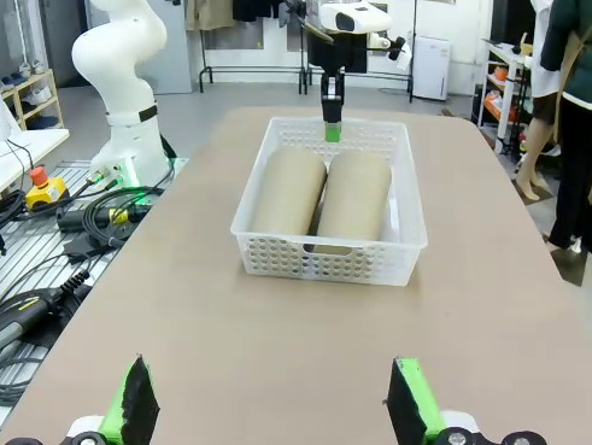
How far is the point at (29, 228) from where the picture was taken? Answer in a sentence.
The distance between the lens and the point at (29, 228) is 33.5 in.
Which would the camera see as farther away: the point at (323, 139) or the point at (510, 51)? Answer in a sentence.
Of the two, the point at (323, 139) and the point at (510, 51), the farther is the point at (510, 51).
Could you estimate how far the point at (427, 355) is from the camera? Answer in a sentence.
The point at (427, 355) sits 16.2 in from the camera.
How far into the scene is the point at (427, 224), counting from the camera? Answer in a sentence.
From the lens, the point at (427, 224) is about 23.9 in away.
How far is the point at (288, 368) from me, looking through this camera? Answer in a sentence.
The scene depth at the point at (288, 368) is 15.9 in.
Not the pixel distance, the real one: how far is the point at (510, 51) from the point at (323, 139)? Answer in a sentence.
The distance separating the point at (510, 51) and the point at (323, 139) is roughly 107.4 in.
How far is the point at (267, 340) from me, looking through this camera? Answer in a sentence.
The z-distance from the camera to the point at (267, 340) is 17.0 in.
